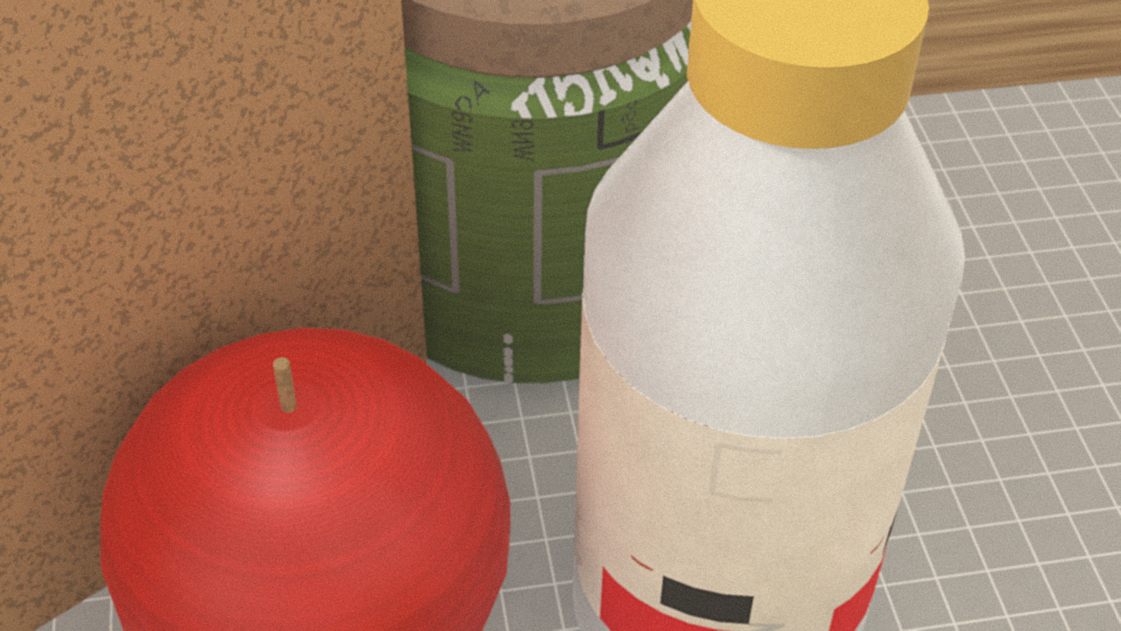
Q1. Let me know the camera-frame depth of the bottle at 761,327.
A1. 8.3 inches

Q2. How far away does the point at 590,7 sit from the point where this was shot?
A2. 10.5 inches

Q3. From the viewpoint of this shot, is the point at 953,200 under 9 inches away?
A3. no

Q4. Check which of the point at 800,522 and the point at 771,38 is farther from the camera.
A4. the point at 800,522

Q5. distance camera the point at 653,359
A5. 8.6 inches

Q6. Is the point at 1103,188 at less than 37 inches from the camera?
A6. yes

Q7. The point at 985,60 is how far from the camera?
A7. 16.5 inches

